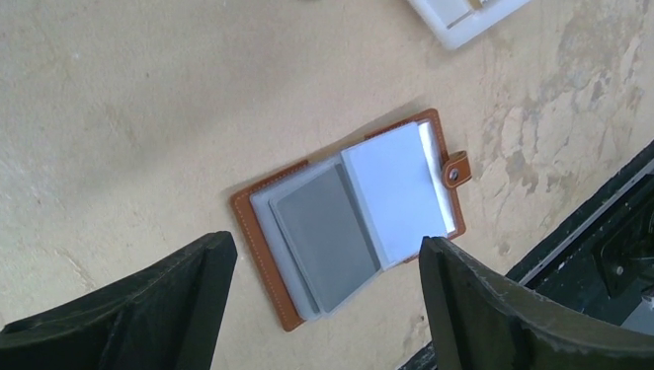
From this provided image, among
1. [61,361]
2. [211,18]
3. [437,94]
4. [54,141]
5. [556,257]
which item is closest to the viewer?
[61,361]

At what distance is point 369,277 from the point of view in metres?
0.300

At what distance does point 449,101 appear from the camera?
32.4cm

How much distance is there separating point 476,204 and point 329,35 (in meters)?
0.187

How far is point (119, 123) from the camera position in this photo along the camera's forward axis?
233 millimetres

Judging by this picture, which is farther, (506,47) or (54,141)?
(506,47)

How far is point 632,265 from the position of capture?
443mm

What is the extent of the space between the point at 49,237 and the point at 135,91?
0.089 metres

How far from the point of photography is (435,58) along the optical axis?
313 mm

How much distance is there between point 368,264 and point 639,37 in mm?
380

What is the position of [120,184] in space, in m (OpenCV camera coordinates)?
(-0.113, -0.001, 0.238)

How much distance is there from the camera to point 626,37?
40.7 centimetres

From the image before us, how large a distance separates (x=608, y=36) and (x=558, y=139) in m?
0.118

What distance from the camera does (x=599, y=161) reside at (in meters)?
0.417

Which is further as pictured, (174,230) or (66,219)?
(174,230)

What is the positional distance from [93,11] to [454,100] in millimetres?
246

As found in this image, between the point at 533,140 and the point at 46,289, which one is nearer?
the point at 46,289

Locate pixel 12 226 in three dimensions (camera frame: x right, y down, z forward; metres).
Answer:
(-0.158, 0.021, 0.221)

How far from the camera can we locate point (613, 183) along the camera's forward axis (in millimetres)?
432

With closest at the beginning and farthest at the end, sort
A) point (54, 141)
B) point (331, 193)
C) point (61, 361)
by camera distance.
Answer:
point (61, 361)
point (54, 141)
point (331, 193)

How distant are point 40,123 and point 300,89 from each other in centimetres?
14.2

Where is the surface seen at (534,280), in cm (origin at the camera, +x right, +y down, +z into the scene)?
(20.1, 9.2, 40.0)

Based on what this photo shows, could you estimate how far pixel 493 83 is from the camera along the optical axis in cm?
34.1
